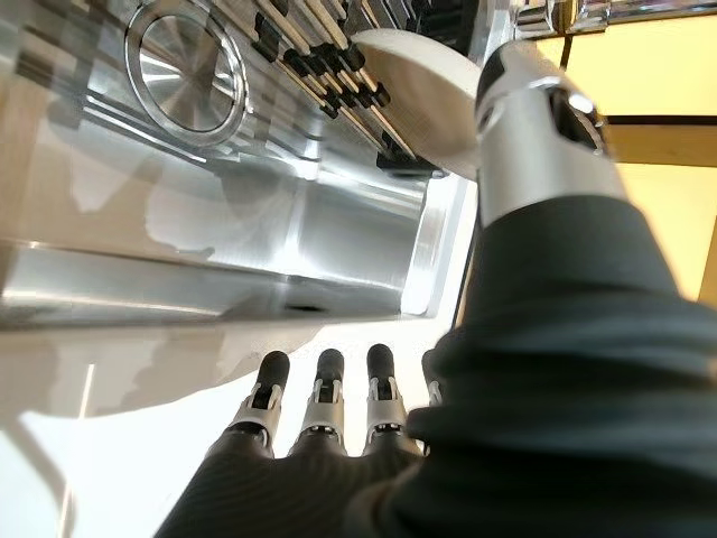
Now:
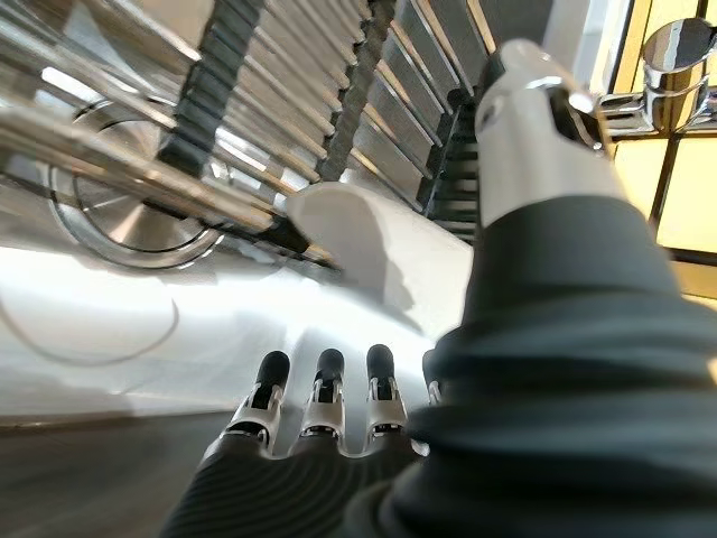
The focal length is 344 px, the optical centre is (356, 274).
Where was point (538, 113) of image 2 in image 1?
on the gripper
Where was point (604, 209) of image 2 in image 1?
on the gripper
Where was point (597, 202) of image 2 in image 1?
on the gripper
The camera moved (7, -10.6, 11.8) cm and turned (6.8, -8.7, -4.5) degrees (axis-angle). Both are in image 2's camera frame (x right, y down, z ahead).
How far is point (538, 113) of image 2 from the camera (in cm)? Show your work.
Match in image 1: it moves with the camera, so can't triangulate
Estimated depth ≈ 7.1 cm
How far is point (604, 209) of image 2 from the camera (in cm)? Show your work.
Match in image 1: it moves with the camera, so can't triangulate
Estimated depth ≈ 5.9 cm
